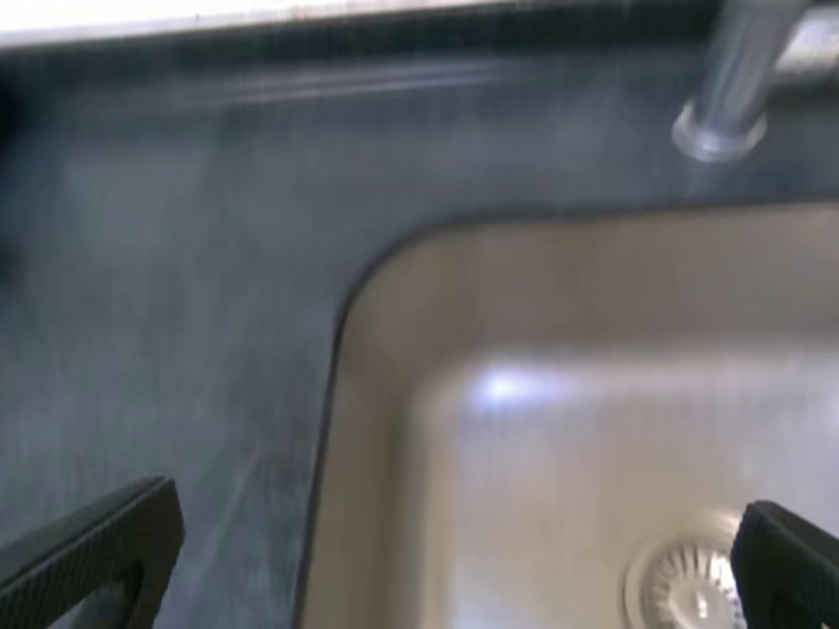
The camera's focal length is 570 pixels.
Find the distance between the drain seen at 689,586 and the camera. (Unit: centimetres) Roughly is fine. Say it as you would aloud.
Answer: Thirty-seven centimetres.
Can you see if the drain seen at 689,586 is left of the fingertips?
Answer: Nope.
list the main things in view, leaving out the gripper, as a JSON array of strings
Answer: ["sink basin", "drain", "base of a faucet", "dark countertop"]
I want to point straight at the drain seen at 689,586. In my camera view, up or down?
Answer: Down.
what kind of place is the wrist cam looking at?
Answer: It's looking down at a metal sink set into a dark grey countertop.
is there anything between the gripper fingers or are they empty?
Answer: empty, fingers apart
